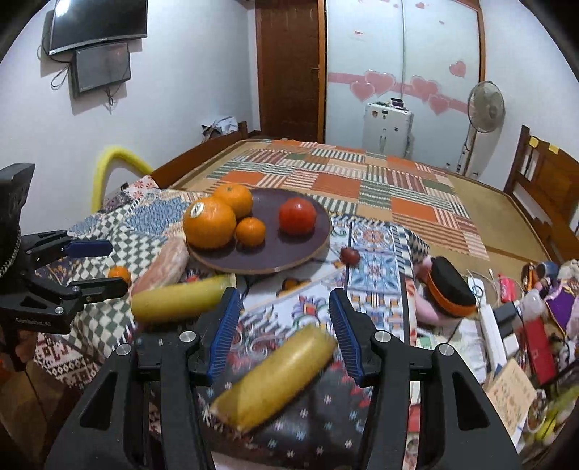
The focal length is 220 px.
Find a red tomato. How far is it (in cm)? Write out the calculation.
Position in the image: (296, 213)
Edge pixels: (297, 197), (297, 235)
Apparent size = 235 - 197 = 38 px
Physical size ~ 4.7 cm
Depth = focal length * physical size / apparent size = 220 * 4.7 / 38 = 27.2 cm
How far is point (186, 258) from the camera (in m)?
0.25
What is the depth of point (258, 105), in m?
2.53
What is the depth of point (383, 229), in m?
0.32
